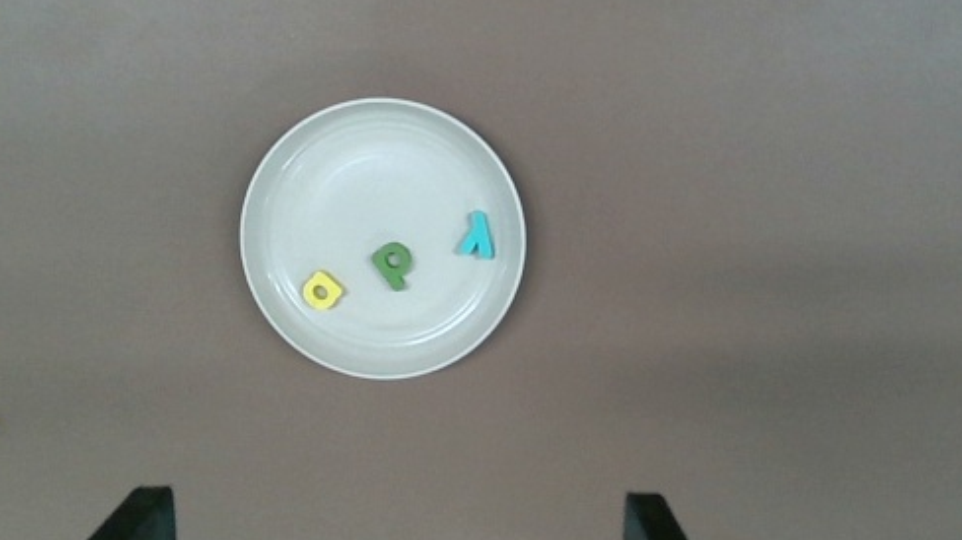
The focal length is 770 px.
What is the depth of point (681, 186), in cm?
54.0
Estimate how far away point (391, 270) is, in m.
0.55
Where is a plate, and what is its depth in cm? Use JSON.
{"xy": [375, 174], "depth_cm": 54.1}
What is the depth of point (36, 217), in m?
0.56
